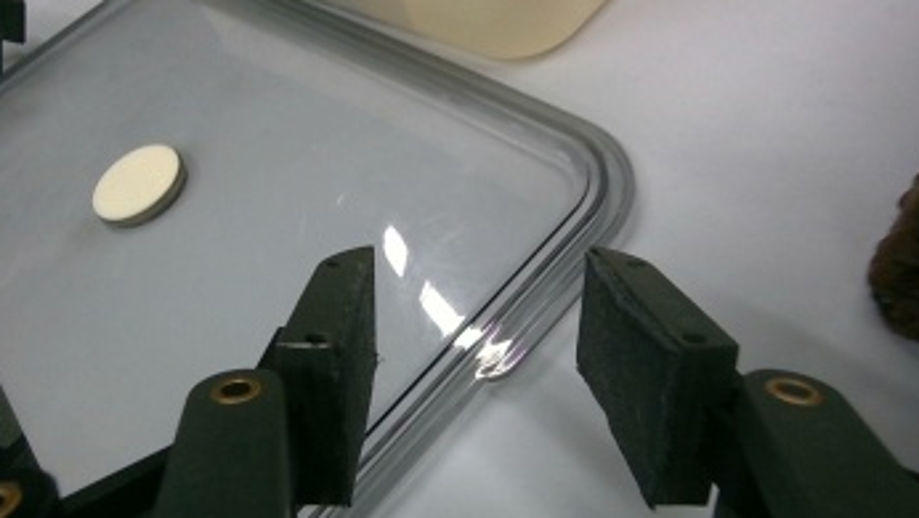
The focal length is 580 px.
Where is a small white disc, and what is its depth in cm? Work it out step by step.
Location: (144, 176)
Edge pixels: (106, 219), (174, 152)
Apparent size = sqrt((174 - 106)^2 + (219 - 152)^2) = 95 px
Real size: about 3.4 cm
Distance from the camera = focal length * real size / apparent size = 580 * 3.4 / 95 = 20.8 cm
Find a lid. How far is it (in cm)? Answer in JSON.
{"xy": [351, 144], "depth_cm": 19.6}
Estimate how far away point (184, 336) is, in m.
0.17
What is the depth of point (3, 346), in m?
0.18
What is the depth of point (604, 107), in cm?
17.7
